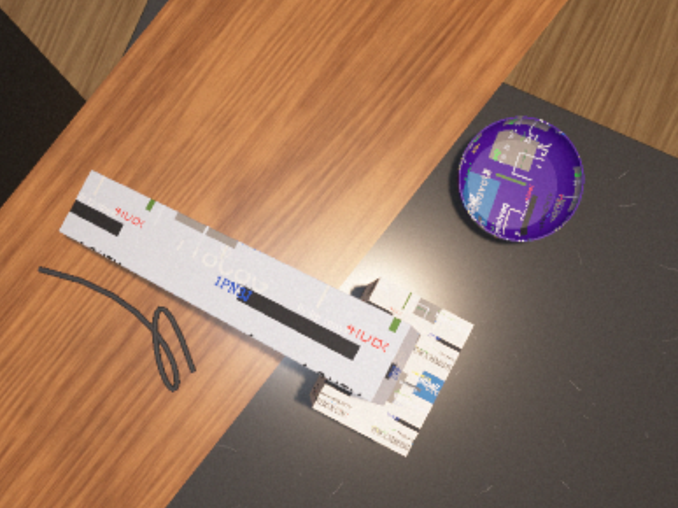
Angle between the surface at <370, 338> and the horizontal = 22°
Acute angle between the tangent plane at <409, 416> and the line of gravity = 90°
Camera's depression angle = 83°
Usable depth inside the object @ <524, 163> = 0.018 meters
